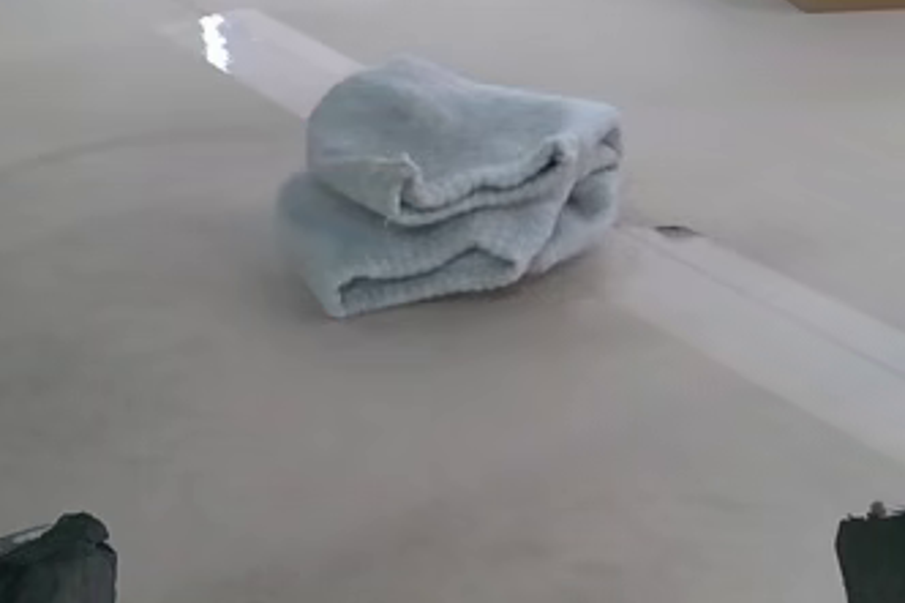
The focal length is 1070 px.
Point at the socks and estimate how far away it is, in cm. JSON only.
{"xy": [456, 189], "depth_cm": 31.5}
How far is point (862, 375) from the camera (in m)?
0.30
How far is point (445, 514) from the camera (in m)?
0.25
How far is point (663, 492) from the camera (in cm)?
25.7
